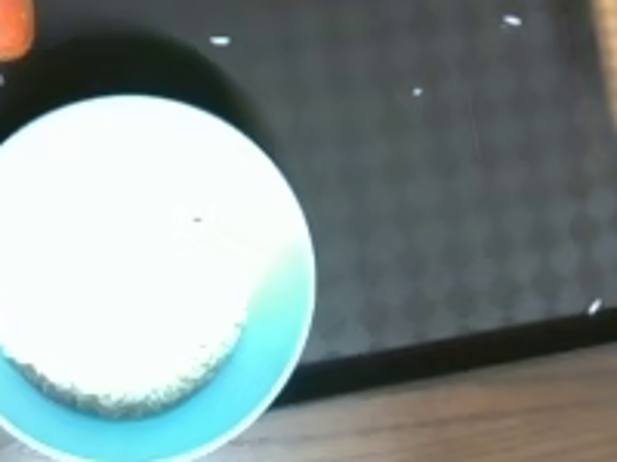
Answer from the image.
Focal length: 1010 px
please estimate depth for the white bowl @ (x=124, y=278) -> 35.0 cm
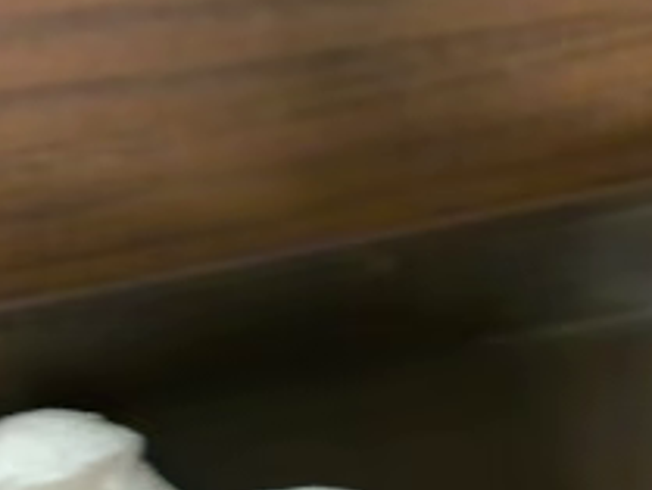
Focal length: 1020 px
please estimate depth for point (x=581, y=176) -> 15.5 cm
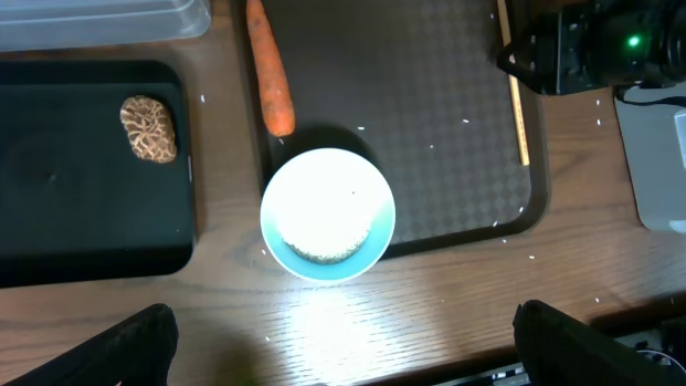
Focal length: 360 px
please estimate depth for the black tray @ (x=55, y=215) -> 33.5 cm
